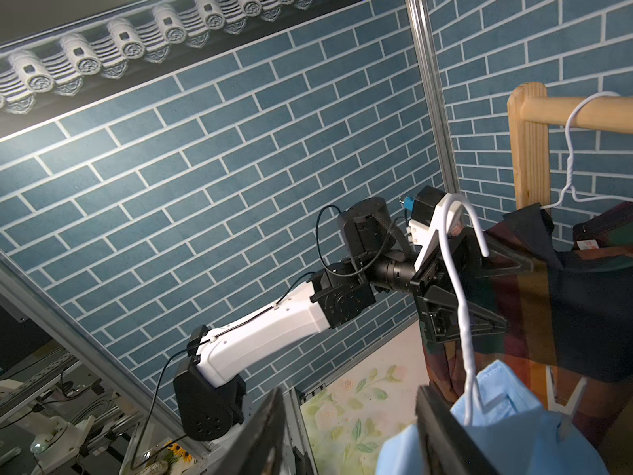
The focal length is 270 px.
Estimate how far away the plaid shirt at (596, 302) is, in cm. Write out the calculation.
Real size ≈ 27.1 cm
Endpoints: (591, 219), (605, 431)
Size in the image = √((605 - 591)² + (431 - 219)²) = 212 px
Depth = focal length · real size / size in the image = 270 · 27.1 / 212 = 34.5 cm
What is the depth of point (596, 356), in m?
0.35
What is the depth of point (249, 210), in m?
0.65
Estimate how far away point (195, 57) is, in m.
0.52
